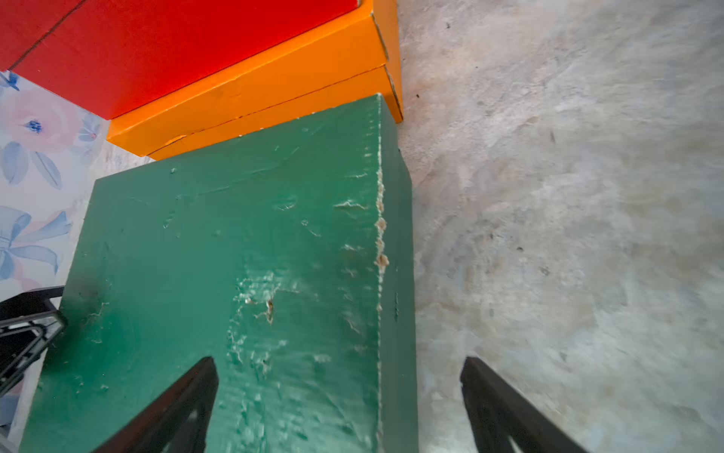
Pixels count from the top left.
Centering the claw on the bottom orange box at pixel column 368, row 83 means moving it 1.7 cm to the right and 9.3 cm up.
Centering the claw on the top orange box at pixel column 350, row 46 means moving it 0.2 cm to the right and 11.6 cm up.
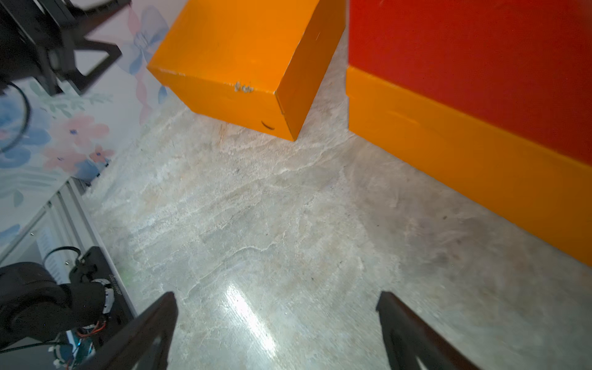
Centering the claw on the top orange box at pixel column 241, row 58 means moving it 6.3 cm to the left and 10.8 cm up.
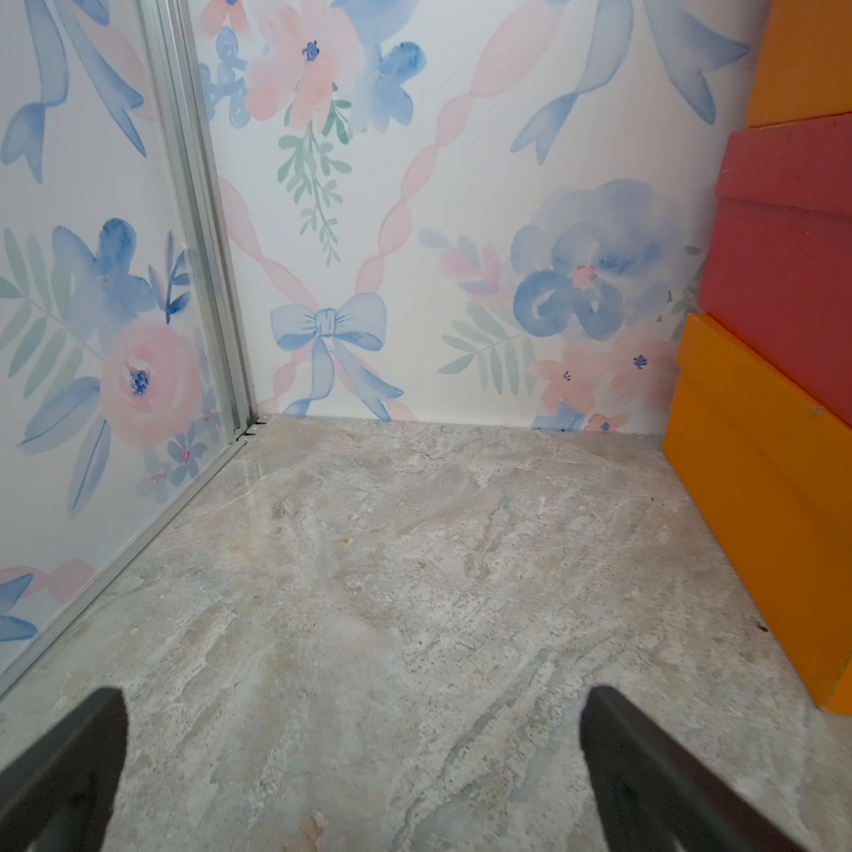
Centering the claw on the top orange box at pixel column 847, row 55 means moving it 23.3 cm to the right and 13.7 cm up.
